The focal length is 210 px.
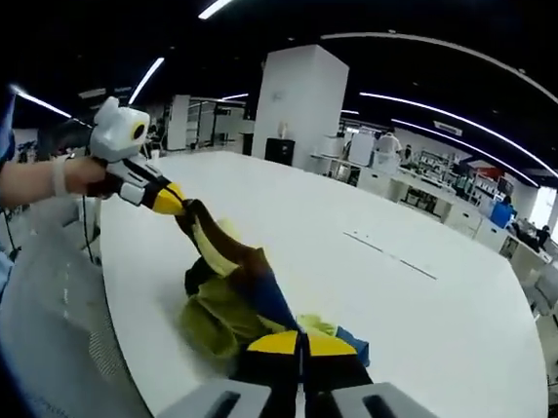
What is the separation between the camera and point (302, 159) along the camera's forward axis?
9.742 ft

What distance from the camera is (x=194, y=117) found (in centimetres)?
571.8

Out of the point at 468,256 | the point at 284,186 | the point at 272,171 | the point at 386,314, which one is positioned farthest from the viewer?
the point at 272,171

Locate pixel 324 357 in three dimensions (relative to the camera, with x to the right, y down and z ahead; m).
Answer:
(0.019, 0.066, 0.074)

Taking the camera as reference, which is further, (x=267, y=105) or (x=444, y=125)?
(x=444, y=125)

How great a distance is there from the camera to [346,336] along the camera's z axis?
8.01 inches

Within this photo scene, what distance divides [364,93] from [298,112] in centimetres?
281.8

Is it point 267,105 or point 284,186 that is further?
point 267,105

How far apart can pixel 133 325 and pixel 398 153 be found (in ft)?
16.71

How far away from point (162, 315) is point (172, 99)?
6.80 metres

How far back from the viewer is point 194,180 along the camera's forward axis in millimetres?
875

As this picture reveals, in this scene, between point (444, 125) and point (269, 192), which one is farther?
point (444, 125)

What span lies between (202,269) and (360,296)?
27.2 cm

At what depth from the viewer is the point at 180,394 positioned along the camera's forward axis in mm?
136

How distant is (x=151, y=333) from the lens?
20.2cm

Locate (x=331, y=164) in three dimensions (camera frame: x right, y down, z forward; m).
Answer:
(0.793, -0.708, 3.075)

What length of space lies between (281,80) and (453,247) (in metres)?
3.20

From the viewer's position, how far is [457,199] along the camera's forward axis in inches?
80.24

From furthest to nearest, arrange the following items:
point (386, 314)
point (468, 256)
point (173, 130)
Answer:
1. point (173, 130)
2. point (468, 256)
3. point (386, 314)

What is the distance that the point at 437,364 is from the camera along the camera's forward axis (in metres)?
0.17

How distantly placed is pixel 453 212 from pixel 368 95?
4089 mm

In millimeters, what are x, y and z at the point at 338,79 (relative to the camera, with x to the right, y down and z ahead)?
(924, -2210, 2852)

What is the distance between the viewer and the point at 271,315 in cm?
12.7
